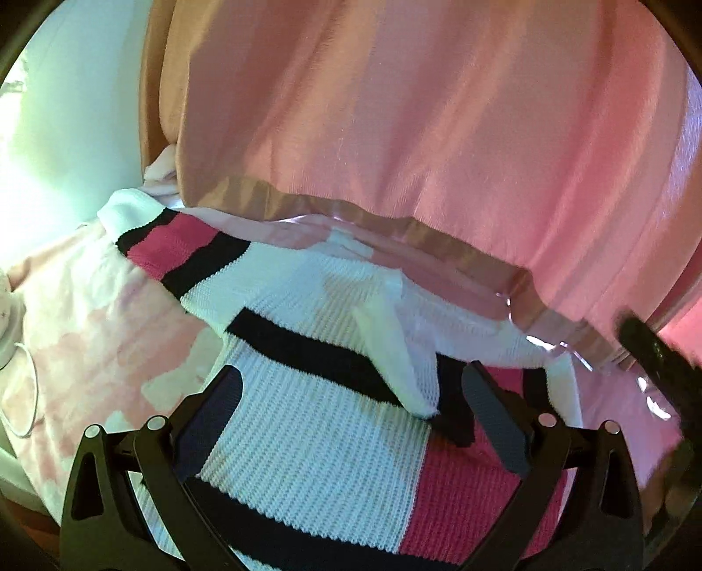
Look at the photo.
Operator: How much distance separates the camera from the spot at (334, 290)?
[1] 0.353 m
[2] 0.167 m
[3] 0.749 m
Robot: [1] 0.353 m
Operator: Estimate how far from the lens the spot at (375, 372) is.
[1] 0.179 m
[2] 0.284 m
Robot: [2] 0.284 m
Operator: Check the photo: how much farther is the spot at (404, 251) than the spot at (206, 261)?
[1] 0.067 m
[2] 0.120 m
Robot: [2] 0.120 m
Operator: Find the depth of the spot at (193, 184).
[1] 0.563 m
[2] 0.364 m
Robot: [2] 0.364 m
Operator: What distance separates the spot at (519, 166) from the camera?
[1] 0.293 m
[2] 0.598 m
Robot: [1] 0.293 m
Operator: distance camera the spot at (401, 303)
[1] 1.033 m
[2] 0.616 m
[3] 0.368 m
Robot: [3] 0.368 m
